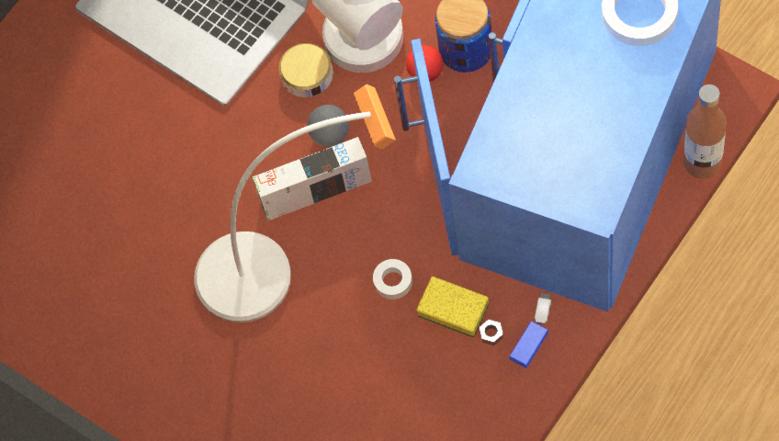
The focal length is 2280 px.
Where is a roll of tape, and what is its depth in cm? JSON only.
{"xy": [395, 289], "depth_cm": 350.5}
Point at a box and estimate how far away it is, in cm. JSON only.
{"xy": [312, 178], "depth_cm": 352.1}
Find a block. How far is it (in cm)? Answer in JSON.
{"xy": [528, 344], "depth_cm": 345.3}
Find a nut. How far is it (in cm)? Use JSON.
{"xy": [488, 326], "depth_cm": 347.6}
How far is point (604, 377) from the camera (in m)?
4.338
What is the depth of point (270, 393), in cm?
347.3
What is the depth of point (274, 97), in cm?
368.2
